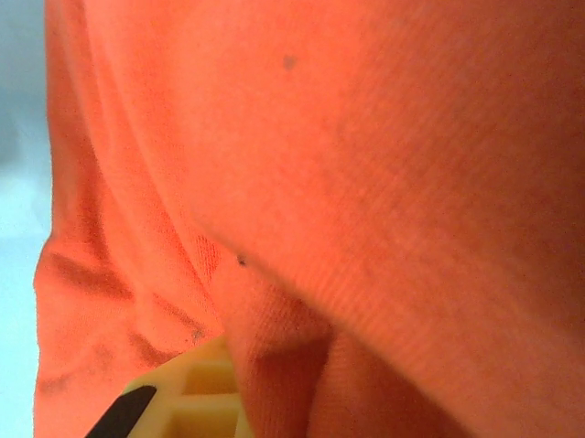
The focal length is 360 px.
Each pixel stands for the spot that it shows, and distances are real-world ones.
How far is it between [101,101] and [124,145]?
0.73 inches

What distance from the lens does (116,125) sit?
0.11 meters

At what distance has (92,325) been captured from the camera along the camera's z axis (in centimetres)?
12.3

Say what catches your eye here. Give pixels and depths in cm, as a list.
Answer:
- cloth [347,164]: 5.5 cm

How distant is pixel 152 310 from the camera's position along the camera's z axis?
112 mm

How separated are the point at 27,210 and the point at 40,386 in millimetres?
82

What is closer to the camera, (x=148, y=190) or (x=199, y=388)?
(x=199, y=388)

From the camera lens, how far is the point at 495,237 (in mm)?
48

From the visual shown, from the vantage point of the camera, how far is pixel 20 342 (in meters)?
0.18

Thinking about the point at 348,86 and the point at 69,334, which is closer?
the point at 348,86

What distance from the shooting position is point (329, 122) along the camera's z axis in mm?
55

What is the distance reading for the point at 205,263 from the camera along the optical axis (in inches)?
3.56

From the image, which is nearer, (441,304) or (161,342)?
(441,304)

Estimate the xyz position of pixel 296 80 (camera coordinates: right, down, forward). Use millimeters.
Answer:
(1, -22, 57)

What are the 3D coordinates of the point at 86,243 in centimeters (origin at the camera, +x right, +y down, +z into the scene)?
(-7.2, 0.9, 12.5)

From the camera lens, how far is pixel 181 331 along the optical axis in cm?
10.9

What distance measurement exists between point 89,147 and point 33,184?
6.7cm

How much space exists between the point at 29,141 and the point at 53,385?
0.11 meters
